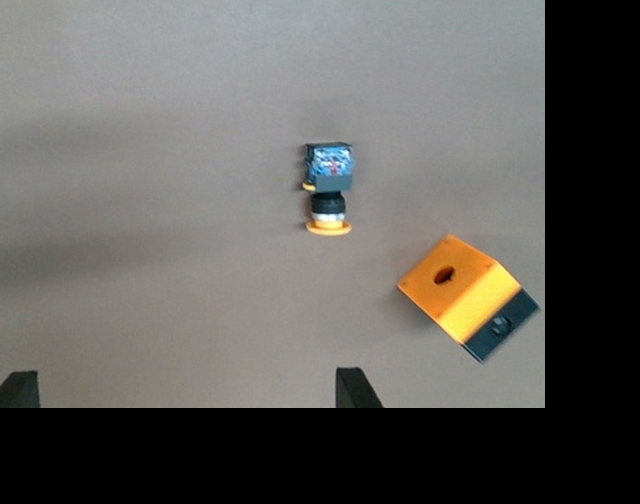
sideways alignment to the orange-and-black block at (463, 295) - right by 212mm
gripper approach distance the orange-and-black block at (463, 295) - 242mm
